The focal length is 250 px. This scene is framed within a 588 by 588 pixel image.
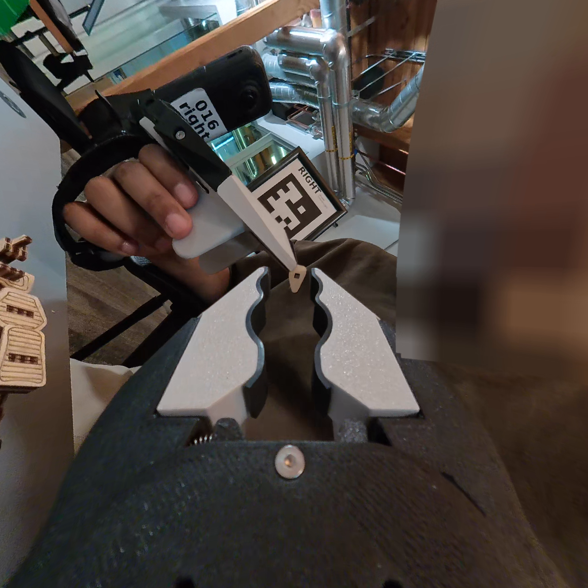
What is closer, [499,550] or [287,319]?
[499,550]

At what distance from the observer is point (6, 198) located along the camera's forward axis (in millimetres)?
199

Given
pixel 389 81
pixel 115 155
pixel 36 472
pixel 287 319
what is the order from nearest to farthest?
pixel 36 472 → pixel 115 155 → pixel 287 319 → pixel 389 81

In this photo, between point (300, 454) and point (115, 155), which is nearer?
point (300, 454)

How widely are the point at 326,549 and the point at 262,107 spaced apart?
266 millimetres

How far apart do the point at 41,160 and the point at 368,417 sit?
448 millimetres

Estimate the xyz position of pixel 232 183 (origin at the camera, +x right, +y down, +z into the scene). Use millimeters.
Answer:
(-36, -64, 143)

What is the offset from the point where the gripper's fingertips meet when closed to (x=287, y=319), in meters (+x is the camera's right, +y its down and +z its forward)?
(-0.008, 0.047, 0.160)

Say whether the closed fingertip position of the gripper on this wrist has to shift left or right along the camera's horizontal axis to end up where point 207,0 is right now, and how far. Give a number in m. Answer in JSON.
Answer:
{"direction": "left", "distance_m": 1.155}

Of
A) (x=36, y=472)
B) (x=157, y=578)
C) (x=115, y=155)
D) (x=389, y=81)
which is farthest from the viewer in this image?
(x=389, y=81)

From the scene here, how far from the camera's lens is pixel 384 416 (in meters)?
0.06

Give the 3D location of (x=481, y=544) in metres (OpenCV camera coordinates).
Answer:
(0.031, 0.041, 0.040)

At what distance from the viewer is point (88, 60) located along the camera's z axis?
113.0cm

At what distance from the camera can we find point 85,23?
1889mm

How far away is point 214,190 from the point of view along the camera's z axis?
0.471ft

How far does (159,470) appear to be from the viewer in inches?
1.92

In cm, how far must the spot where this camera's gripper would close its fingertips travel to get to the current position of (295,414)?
15.3

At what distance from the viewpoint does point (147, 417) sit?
0.06 m

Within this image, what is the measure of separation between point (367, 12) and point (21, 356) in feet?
12.20

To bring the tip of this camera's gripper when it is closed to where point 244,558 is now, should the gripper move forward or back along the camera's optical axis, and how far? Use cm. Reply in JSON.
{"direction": "back", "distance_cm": 11.4}

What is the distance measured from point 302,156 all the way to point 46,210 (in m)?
0.66

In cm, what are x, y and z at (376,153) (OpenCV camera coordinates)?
(107.7, -182.2, 320.8)

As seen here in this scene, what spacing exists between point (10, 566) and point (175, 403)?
0.09 metres

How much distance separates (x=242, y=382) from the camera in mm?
70

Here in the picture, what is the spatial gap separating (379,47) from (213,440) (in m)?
3.90

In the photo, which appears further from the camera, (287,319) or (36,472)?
(287,319)

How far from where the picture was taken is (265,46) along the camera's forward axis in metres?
3.15
